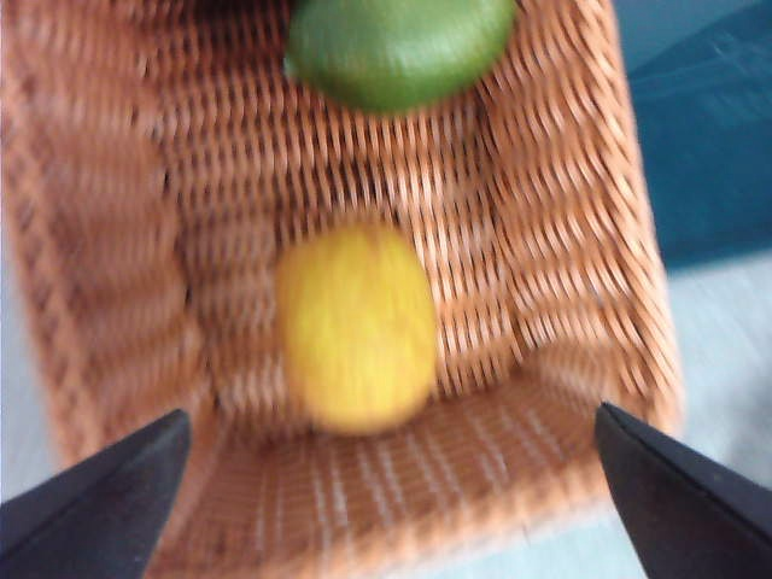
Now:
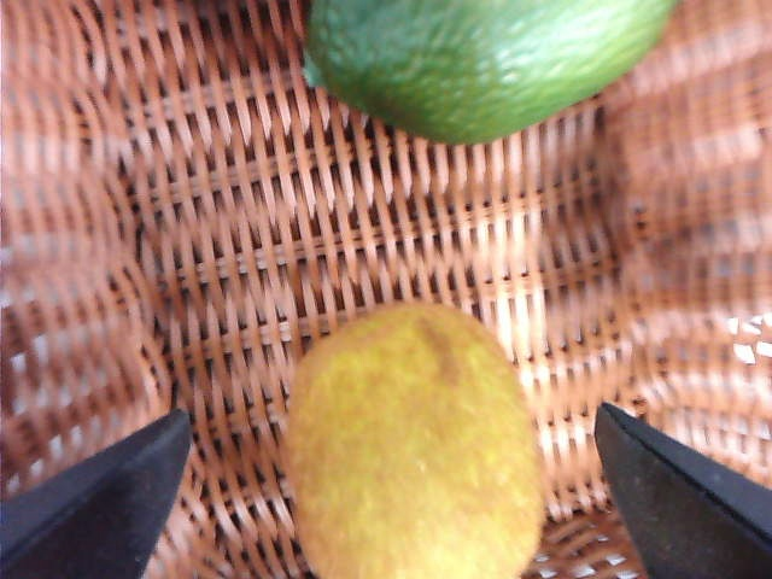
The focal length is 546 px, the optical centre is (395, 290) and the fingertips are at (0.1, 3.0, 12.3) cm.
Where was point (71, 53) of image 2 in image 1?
[124, 55]
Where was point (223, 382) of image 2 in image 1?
[223, 292]
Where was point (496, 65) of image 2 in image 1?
[401, 64]
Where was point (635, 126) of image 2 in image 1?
[498, 115]
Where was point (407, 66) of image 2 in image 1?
[349, 64]
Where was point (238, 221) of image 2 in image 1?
[235, 175]
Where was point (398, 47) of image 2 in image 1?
[343, 52]
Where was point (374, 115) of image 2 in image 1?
[328, 98]
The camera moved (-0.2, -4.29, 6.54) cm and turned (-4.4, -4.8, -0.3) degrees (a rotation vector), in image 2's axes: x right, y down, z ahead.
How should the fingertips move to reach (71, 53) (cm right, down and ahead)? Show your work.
Same point in image 1: (124, 55)
Lens distortion: small
Without the rotation = (124, 55) rotated by (4.4, 4.8, 0.3) degrees = (172, 12)
Parallax in x = 172 - 71 = 101 px
Pixels from centre = 172 - 395 = -223 px
Depth = (focal length × move right - pixels from centre × move ahead) / parallax = (546 × (-0.2) - (-223) × 6.54) / 101 = (-109.2 - (-1458.42)) / 101 = 1349.22 / 101 = 13.4 cm
Right of the camera = (x - centre x) × depth / focal length = (71 - 395) × 13.4 / 546 = -8.0 cm
Down from the camera = (y - centre y) × depth / focal length = (53 - 290) × 13.4 / 546 = -5.8 cm
From the fingertips = (right, down, depth) - fingertips = (-8.0, -5.8, 13.4) - (0.1, 3.0, 12.3) = (-8.1, -8.8, 1.1) cm
Between the fingers? no
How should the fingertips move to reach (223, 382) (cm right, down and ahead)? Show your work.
Same point in image 1: (223, 292)
Lens distortion: small
Without the rotation = (223, 292) rotated by (4.4, 4.8, 0.3) degrees = (272, 250)
Parallax in y = 250 - 382 = -132 px
Pixels from centre = 250 - 290 = -40 px
Depth = (focal length × move down - pixels from centre × move ahead) / parallax = (546 × (-4.29) - (-40) × 6.54) / (-132) = (-2342.34 - (-261.6)) / (-132) = -2080.74 / (-132) = 15.8 cm
Right of the camera = (x - centre x) × depth / focal length = (223 - 395) × 15.8 / 546 = -5.0 cm
Down from the camera = (y - centre y) × depth / focal length = (382 - 290) × 15.8 / 546 = 2.7 cm
From the fingertips = (right, down, depth) - fingertips = (-5.0, 2.7, 15.8) - (0.1, 3.0, 12.3) = (-5.1, -0.3, 3.5) cm
Between the fingers? no
